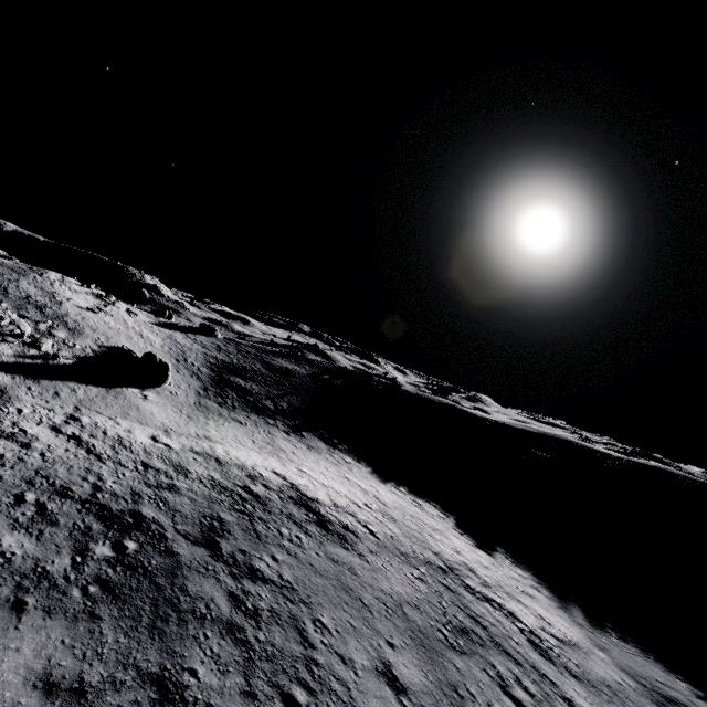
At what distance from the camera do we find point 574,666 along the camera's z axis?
15.8 metres

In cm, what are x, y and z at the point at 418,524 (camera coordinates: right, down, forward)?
(444, 1173, 2430)

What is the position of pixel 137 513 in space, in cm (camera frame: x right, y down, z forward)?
(-914, 676, 1496)

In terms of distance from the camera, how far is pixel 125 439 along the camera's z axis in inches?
836

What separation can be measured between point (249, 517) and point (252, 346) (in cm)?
4795

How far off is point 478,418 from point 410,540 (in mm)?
40208

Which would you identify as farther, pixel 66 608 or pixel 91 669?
pixel 66 608

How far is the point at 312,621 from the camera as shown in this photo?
12.6 meters

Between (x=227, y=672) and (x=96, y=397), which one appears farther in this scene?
(x=96, y=397)

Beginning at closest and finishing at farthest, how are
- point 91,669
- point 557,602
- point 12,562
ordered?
point 91,669
point 12,562
point 557,602

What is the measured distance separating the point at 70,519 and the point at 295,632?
30.8 feet

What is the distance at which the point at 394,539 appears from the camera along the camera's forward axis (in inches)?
806

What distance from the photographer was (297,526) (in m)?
18.1

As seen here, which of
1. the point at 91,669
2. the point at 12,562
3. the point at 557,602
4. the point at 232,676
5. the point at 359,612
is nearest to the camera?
the point at 91,669

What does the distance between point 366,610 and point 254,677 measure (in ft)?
17.3

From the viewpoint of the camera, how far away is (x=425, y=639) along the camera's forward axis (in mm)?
13781

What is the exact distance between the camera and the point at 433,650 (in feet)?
43.9

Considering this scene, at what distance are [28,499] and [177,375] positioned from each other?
23.7m

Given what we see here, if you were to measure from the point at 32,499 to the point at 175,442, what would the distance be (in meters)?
9.89

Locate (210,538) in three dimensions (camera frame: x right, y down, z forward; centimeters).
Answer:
(-604, 781, 1492)

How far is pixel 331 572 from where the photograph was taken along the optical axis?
15.5m

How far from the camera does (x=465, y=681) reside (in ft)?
41.3

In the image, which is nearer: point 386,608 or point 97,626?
point 97,626
